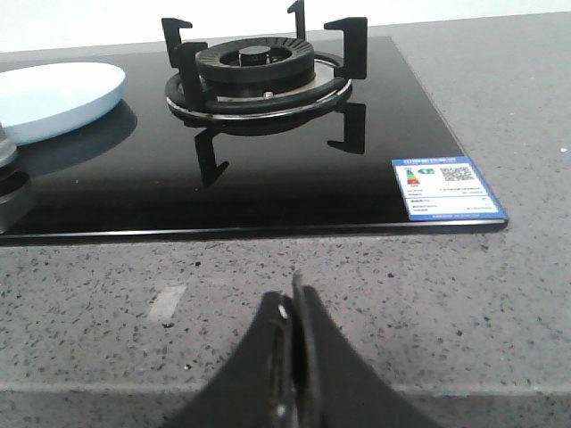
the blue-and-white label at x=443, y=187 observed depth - 0.246 metres.
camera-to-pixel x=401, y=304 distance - 0.183 metres.
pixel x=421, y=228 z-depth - 0.221 metres.
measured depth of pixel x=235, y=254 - 0.219 metres.
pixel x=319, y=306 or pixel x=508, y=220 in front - Pixel x=319, y=306.
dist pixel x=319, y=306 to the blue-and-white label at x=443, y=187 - 0.169 metres.
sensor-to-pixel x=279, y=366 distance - 0.079 metres.
